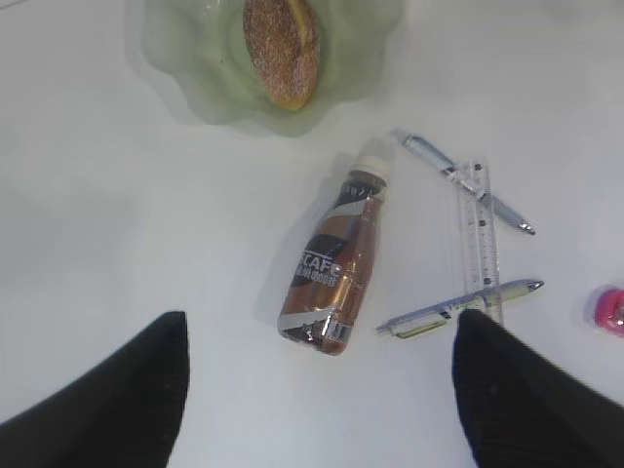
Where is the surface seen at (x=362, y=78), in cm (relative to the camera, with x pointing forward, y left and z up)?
(44.5, -4.6, 13.0)

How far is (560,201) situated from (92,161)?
1.376ft

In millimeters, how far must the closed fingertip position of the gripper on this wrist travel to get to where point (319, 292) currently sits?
244

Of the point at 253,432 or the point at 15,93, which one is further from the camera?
the point at 15,93

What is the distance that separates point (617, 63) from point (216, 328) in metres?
0.435

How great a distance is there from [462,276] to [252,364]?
197mm

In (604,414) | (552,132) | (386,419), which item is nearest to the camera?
(604,414)

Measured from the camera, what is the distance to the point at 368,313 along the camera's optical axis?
41.6 cm

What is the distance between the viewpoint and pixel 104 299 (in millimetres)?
420

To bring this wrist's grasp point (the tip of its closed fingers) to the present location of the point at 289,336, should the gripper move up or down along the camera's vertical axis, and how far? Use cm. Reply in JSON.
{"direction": "down", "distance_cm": 5.9}

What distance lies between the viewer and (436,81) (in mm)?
444

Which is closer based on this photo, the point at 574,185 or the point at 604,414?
the point at 604,414

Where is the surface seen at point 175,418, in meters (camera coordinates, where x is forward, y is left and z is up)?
(0.110, 0.031, -0.046)

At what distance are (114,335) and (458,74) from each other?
386 millimetres

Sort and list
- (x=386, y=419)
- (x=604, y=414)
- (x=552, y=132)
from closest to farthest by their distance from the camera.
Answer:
(x=604, y=414) → (x=386, y=419) → (x=552, y=132)

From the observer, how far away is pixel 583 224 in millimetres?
424

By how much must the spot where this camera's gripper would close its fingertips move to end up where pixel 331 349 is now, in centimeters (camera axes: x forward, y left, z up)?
(24.2, -1.1, -6.7)

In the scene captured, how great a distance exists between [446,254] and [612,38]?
258mm

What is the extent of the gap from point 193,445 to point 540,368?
0.382 m

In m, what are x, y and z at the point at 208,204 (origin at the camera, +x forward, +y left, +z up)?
(0.430, 0.094, 0.013)

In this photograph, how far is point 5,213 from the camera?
43.1cm

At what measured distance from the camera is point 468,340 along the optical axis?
0.108 m

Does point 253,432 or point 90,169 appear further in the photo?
point 90,169

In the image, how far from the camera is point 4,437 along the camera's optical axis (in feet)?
0.230

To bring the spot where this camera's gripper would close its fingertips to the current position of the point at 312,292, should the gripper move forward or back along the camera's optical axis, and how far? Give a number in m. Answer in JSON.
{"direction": "forward", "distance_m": 0.244}

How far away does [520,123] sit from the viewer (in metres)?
0.437

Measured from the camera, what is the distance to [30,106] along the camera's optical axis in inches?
17.49
